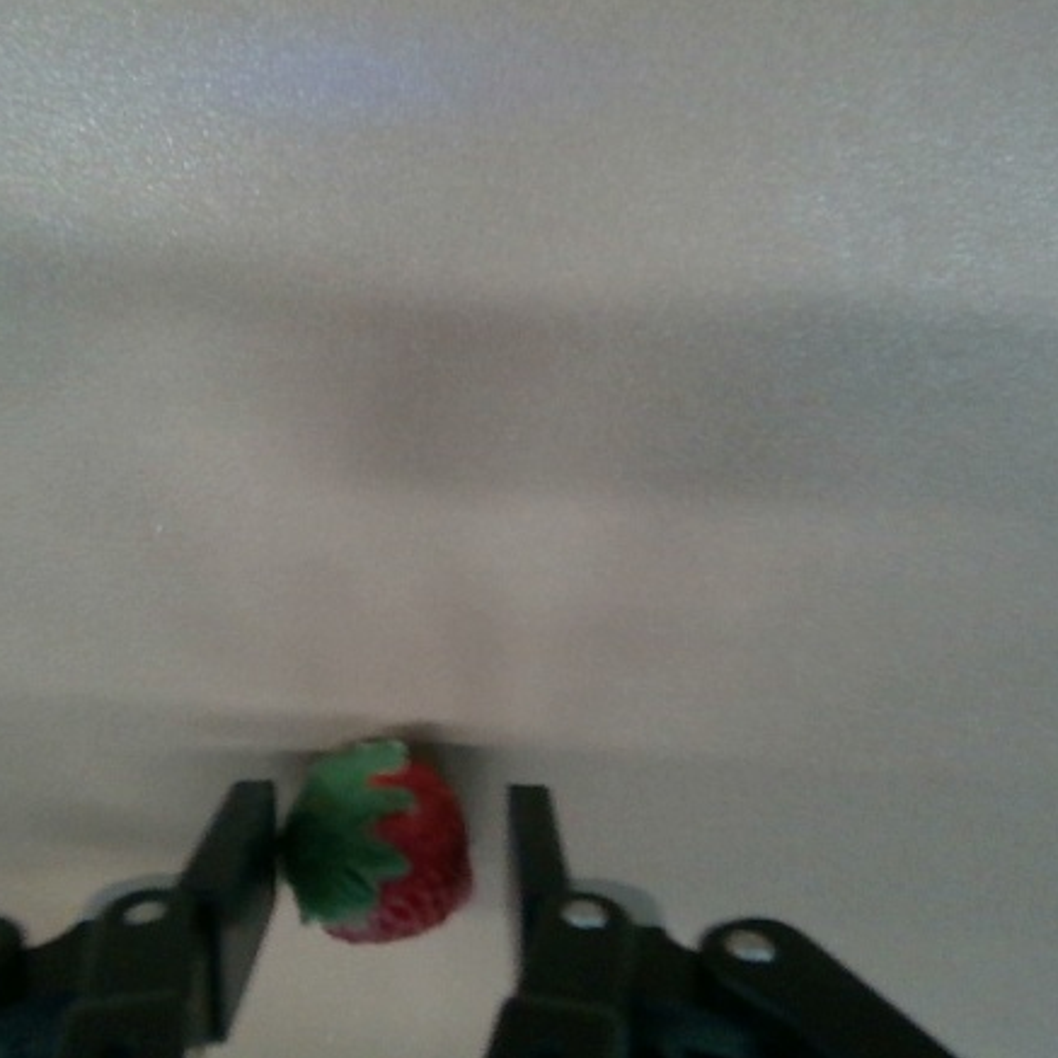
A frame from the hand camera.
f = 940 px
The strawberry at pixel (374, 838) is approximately 1.2 in in width.
